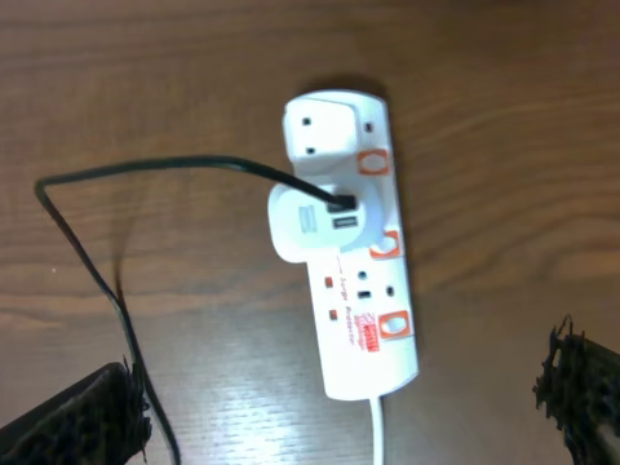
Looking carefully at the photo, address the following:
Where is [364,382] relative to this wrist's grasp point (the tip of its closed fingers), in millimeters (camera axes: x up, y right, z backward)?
(-67, 33, -186)

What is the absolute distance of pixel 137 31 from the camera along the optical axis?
0.31 m

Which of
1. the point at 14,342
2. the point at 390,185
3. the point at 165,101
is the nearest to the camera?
the point at 390,185

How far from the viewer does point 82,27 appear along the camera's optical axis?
31.7cm

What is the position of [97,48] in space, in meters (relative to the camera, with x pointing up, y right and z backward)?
(0.137, -0.158, -0.316)

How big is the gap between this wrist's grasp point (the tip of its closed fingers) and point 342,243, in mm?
155

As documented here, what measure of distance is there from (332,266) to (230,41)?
0.18 m

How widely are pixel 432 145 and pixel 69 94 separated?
0.895 ft

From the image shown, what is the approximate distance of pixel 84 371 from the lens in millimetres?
333

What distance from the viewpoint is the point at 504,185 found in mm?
291

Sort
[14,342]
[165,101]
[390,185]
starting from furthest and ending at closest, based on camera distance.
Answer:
1. [14,342]
2. [165,101]
3. [390,185]

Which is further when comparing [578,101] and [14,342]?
[14,342]

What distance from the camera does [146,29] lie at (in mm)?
311

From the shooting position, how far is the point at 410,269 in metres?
0.30

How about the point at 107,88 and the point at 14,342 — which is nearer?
the point at 107,88

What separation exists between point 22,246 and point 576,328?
16.56 inches

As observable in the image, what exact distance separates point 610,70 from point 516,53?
65 mm

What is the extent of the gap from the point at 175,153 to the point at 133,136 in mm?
34

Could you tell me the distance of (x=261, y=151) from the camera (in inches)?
12.07

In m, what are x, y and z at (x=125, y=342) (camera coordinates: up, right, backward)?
(-0.085, -0.141, -0.328)

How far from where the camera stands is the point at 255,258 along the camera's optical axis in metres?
0.31

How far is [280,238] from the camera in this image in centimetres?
25.1

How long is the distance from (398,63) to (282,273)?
0.562ft

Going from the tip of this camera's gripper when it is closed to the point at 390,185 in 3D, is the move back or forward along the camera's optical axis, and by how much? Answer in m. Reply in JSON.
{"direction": "forward", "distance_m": 0.182}

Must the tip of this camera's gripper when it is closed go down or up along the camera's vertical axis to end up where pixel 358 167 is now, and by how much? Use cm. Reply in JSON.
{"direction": "up", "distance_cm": 7.7}

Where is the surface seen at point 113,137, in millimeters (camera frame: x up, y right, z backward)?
(71, -147, -319)

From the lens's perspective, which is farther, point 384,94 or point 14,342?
point 14,342
